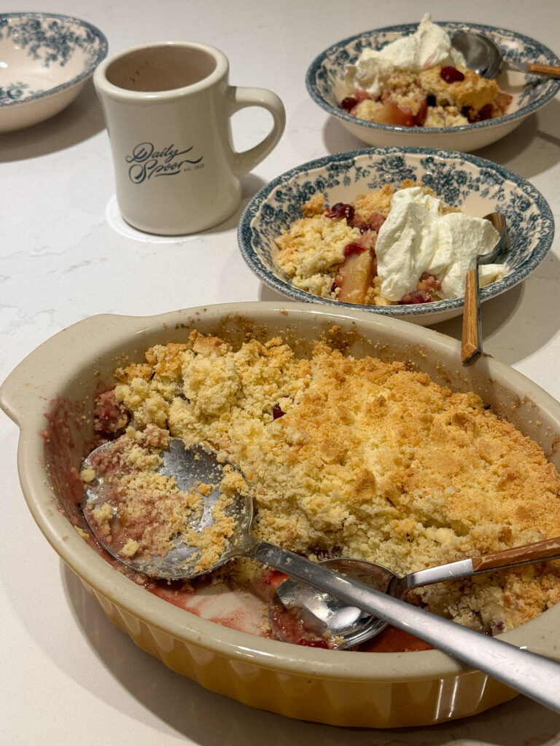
gripper opening for the ceramic mug at pixel column 179, row 134: 11 centimeters
Euclidean distance the metal spoon at pixel column 474, row 296 to the blue floral bowl at pixel column 394, row 169: 16 centimeters
est. length of the blue floral bowl at pixel column 394, row 169: 17 centimeters
